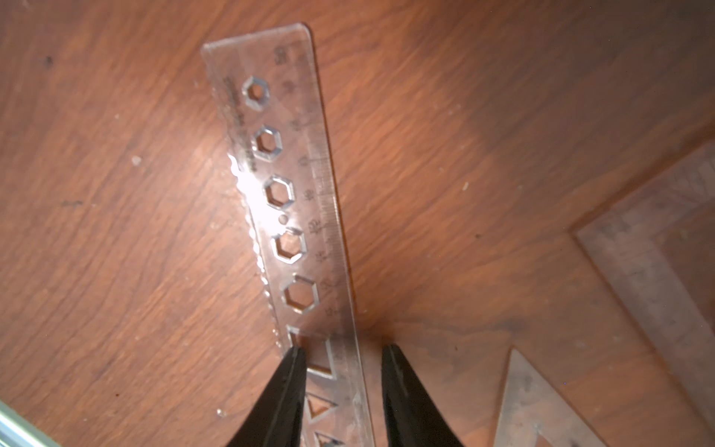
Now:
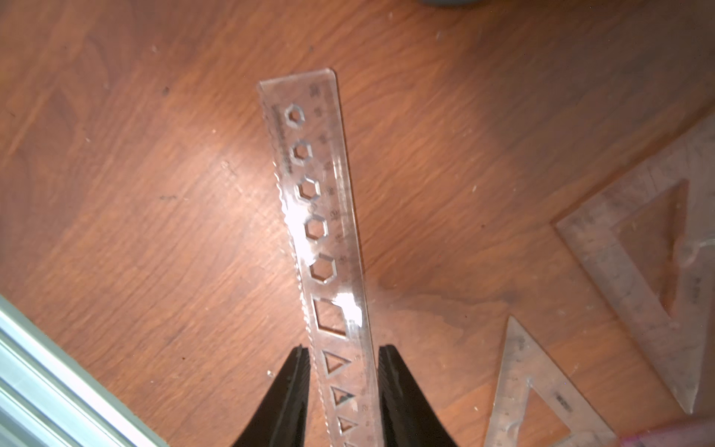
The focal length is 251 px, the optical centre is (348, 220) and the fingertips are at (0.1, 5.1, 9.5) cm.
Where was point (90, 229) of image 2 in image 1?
out of view
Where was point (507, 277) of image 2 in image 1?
[510, 300]
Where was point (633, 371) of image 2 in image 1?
[670, 415]
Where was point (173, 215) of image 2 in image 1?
[81, 225]
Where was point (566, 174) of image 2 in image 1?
[591, 165]
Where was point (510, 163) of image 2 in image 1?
[515, 151]
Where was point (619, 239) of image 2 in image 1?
[663, 251]
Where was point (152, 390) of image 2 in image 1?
[87, 429]
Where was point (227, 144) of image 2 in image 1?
[136, 133]
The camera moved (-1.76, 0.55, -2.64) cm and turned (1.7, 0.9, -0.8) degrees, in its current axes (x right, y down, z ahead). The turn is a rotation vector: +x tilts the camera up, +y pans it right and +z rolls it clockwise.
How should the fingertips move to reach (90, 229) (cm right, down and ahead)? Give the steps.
Match in image 1: out of view, so can't triangulate
Depth by eye ≈ 11.9 cm
Right of the camera = (x − centre x) × depth / focal length = (90 − 348) × 11.9 / 251 = -12.2 cm
Down from the camera = (y − centre y) × depth / focal length = (229 − 220) × 11.9 / 251 = 0.4 cm
From the fingertips = (right, down, depth) − fingertips = (-12.2, 0.4, 11.9) − (0.1, 5.1, 9.5) = (-12.3, -4.7, 2.4) cm
Would the fingertips close on that exact spot? no
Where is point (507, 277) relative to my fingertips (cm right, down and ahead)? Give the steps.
Match in image 1: (510, 300)
Lens distortion: small
Without the rotation = (510, 300) rotated by (-1.7, -0.9, 0.8) degrees = (505, 310)
Parallax in y = 310 − 277 = 33 px
Pixels from centre = 310 − 220 = 90 px
Depth = (focal length × move down − pixels from centre × move ahead) / parallax = (251 × 0.55 − 90 × (-2.64)) / 33 = (138.05 − (-237.6)) / 33 = 375.65 / 33 = 11.4 cm
Right of the camera ≈ 7.2 cm
Down from the camera ≈ 2.4 cm
From the fingertips = (right, down, depth) − fingertips = (7.2, 2.4, 11.4) − (0.1, 5.1, 9.5) = (7.1, -2.7, 1.9) cm
Would the fingertips close on that exact spot? no
